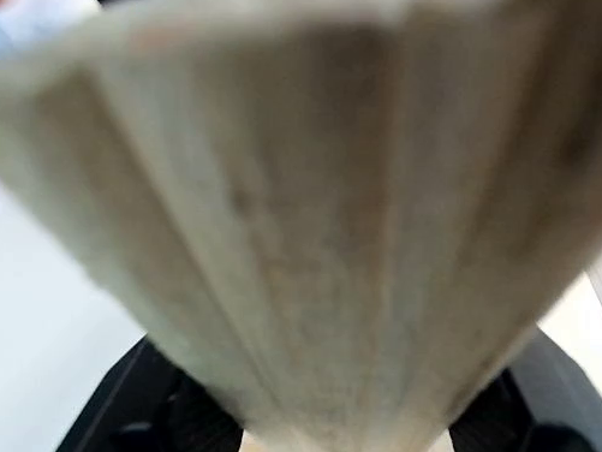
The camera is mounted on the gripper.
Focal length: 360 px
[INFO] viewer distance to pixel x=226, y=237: 41 millimetres
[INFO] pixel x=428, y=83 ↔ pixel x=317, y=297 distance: 27 millimetres
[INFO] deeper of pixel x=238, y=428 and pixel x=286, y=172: pixel x=238, y=428
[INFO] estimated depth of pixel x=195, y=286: 47 millimetres
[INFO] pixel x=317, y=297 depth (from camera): 46 millimetres
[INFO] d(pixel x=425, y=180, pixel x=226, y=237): 22 millimetres
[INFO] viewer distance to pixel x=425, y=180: 36 millimetres
